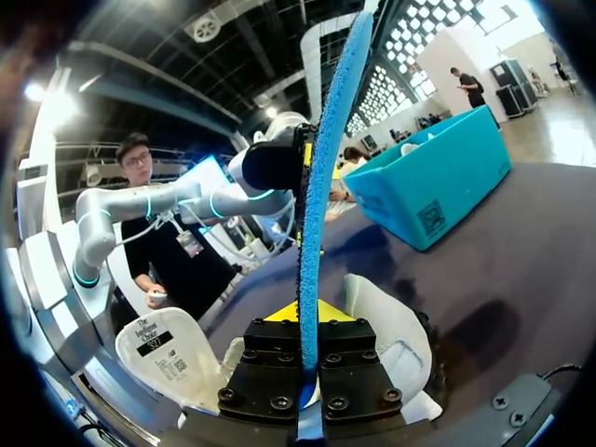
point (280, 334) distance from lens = 3 inches
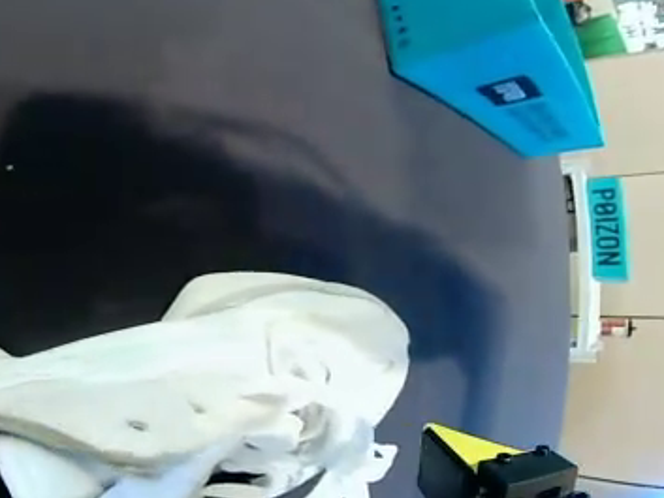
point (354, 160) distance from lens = 11 inches
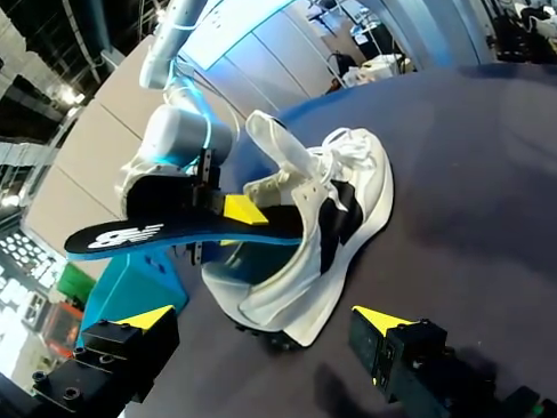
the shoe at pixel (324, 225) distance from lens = 9 inches
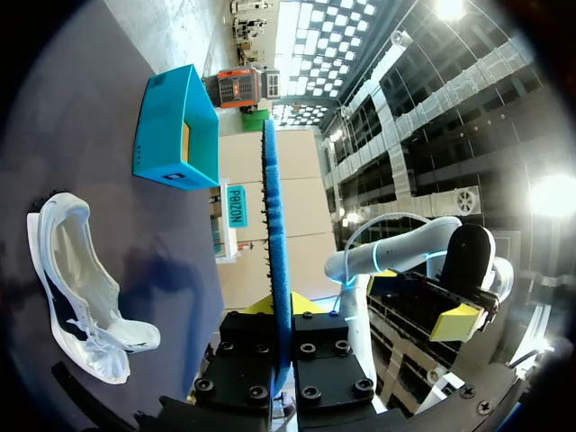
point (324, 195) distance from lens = 99 inches
